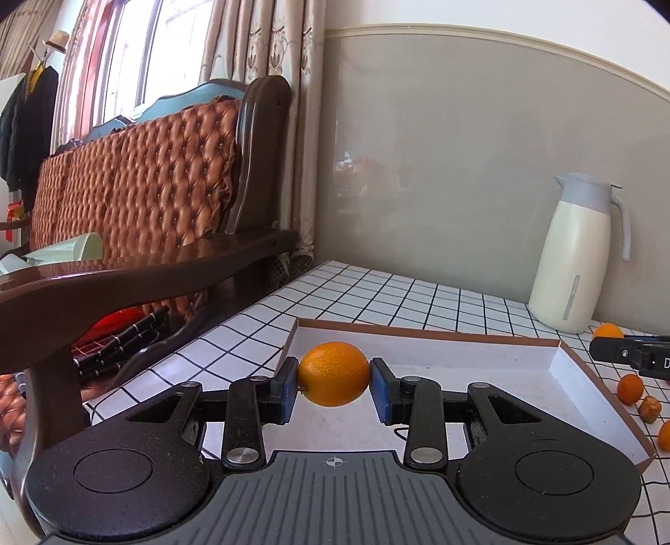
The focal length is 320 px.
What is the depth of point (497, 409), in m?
0.083
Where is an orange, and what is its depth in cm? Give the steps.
Location: (333, 371)
Opposite edges: (305, 388), (365, 358)
Size in the image = √((365 − 305)² + (388 − 358)²) = 67 px
Actual size ≈ 3.1 cm
Depth = focal length × actual size / size in the image = 320 × 3.1 / 67 = 14.8 cm
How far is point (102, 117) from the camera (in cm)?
119.2
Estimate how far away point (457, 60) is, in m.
0.482
